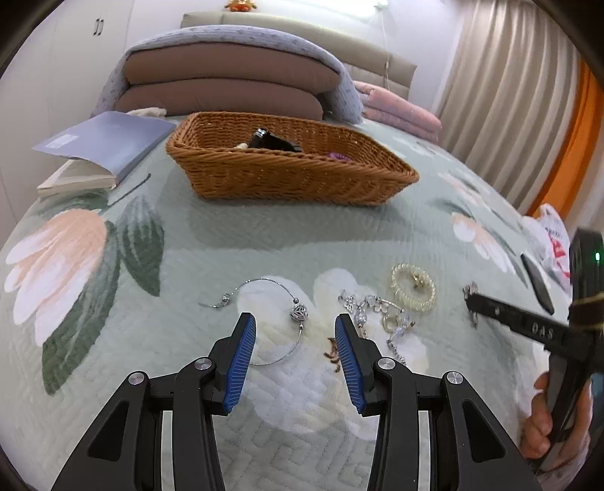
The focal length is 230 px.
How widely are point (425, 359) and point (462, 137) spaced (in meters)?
2.159

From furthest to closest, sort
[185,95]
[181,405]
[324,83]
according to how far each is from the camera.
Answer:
[324,83] > [185,95] > [181,405]

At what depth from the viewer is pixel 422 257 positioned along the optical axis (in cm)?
23.3

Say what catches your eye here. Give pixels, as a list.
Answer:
- dark phone (536, 283)
- open book (98, 151)
- plastic bag (555, 241)
- thin silver bangle (264, 314)
- crystal chain (378, 314)
- pale bead bracelet (413, 287)

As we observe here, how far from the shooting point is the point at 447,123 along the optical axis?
158.5 centimetres

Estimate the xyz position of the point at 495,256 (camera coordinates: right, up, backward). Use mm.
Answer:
(343, 3, -297)

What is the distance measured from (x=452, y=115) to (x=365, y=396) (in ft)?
7.957

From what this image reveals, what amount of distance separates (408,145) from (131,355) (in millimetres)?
989

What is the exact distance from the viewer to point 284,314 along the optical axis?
15.1 centimetres

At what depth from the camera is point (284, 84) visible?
521 mm

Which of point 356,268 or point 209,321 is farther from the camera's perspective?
point 356,268

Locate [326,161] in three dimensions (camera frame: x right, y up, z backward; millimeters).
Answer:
(26, 88, -197)

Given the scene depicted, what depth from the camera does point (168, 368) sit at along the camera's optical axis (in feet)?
0.351

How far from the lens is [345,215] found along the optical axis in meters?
0.252

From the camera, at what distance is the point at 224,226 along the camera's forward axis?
19.9 cm

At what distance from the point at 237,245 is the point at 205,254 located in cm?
2.8

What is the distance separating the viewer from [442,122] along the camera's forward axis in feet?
5.389

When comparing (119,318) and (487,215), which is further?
(487,215)
